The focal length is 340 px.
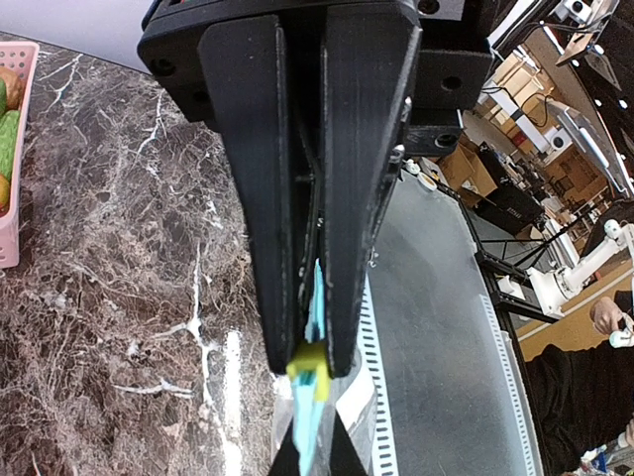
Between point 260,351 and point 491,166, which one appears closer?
point 260,351

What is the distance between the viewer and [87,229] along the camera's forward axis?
0.301 meters

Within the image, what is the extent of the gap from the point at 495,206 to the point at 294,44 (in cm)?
368.1

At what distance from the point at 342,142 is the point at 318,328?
0.136 feet

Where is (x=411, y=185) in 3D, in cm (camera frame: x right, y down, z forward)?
(24.1, -12.5, 76.6)

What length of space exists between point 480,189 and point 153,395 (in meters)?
3.428

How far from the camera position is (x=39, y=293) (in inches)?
9.39

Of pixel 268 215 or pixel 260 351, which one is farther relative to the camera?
pixel 260 351

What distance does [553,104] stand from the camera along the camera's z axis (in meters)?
0.526

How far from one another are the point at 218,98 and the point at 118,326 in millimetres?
277

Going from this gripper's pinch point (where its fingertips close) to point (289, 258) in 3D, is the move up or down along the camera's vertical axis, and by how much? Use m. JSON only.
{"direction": "up", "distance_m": 0.050}

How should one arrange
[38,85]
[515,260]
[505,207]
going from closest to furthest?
1. [38,85]
2. [515,260]
3. [505,207]

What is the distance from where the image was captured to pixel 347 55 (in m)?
0.061

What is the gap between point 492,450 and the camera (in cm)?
41.6

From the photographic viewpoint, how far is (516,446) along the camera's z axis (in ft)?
1.478

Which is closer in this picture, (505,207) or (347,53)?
(347,53)

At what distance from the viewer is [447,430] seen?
15.58 inches

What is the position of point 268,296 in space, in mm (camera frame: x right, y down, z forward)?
(-8, 11, 67)

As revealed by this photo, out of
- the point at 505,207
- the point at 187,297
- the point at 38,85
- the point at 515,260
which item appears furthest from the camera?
the point at 505,207

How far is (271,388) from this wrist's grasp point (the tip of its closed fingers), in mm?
247

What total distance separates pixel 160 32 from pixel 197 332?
0.289m

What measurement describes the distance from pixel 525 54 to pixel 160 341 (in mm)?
5692

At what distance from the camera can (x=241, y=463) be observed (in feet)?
0.835

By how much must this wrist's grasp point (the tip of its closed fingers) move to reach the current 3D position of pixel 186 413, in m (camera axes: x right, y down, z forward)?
(-0.109, 0.098, 0.167)

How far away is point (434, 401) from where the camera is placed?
16.43 inches

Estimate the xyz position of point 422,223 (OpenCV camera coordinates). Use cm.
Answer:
(23.8, -3.3, 68.5)

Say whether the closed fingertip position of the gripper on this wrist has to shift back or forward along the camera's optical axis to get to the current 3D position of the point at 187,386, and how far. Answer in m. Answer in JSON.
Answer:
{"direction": "forward", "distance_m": 0.182}
